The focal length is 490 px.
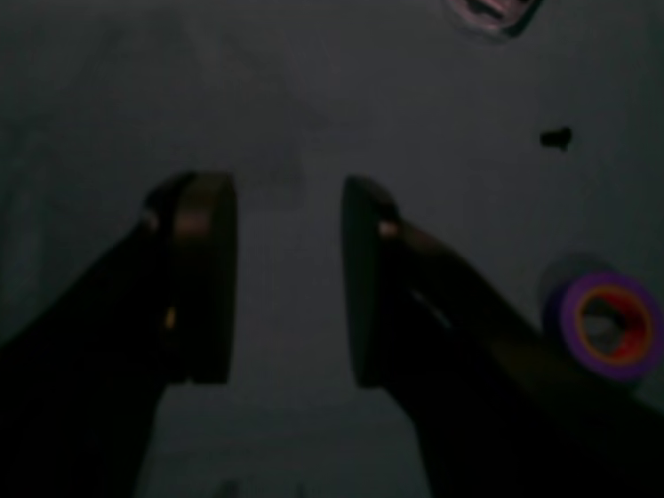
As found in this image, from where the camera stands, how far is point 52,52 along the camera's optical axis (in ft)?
0.78

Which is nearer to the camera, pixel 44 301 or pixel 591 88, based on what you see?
pixel 44 301

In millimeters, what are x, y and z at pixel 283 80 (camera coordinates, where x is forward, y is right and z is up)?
(258, -27, 90)

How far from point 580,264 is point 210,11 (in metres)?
0.24

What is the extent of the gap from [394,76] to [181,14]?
4.76 inches

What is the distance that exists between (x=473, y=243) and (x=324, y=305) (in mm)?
84

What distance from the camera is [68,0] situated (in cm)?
24.4

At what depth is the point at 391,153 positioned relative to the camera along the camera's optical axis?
26.0 cm

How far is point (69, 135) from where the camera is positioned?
229 mm

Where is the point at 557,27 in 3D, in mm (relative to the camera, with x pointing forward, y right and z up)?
(297, 132, 131)

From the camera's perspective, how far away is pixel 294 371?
22.7 centimetres

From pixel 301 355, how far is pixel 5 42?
8.64 inches

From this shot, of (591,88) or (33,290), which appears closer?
(33,290)

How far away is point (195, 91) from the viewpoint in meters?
0.25

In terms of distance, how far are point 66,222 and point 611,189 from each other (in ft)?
0.93

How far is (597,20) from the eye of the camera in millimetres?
303

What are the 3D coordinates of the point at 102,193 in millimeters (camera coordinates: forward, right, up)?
(226, -112, 27)

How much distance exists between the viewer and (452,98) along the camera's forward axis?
274mm

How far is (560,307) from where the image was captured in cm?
24.7

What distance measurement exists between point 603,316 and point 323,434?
0.15m

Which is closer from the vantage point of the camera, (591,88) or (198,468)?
(198,468)
